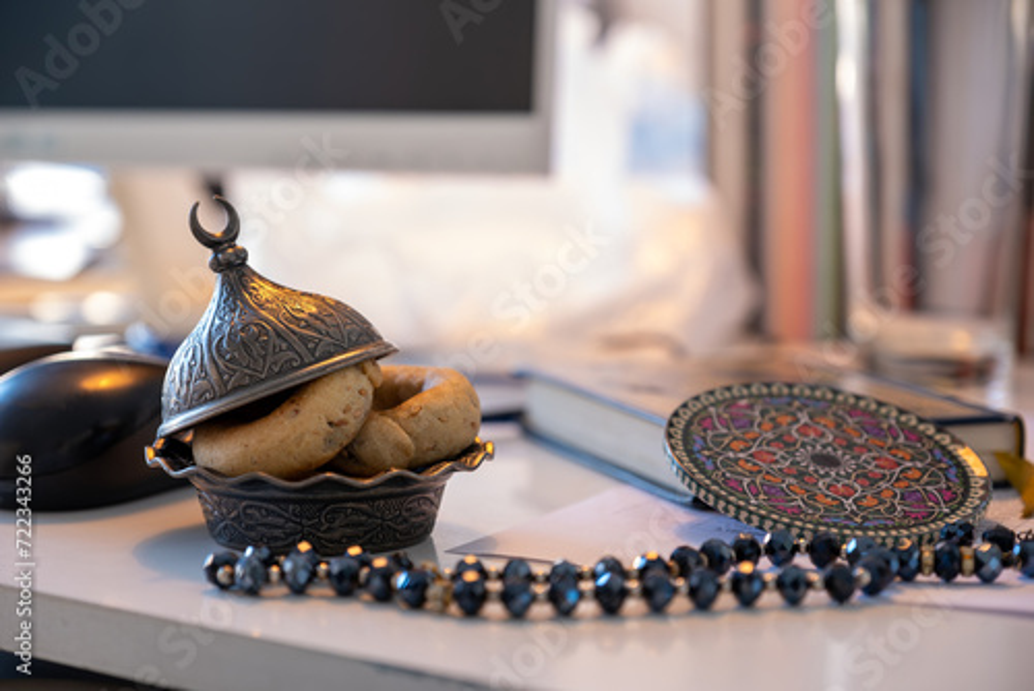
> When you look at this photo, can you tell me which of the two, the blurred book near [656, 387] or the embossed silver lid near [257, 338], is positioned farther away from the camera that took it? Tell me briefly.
The blurred book.
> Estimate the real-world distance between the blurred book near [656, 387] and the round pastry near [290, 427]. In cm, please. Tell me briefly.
About 20.1 cm, straight-line.
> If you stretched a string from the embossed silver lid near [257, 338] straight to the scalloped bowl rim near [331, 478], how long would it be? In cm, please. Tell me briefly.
Estimated: 4.8 cm.
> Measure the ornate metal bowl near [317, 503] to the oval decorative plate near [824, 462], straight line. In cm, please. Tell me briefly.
Around 17.5 cm, point to point.
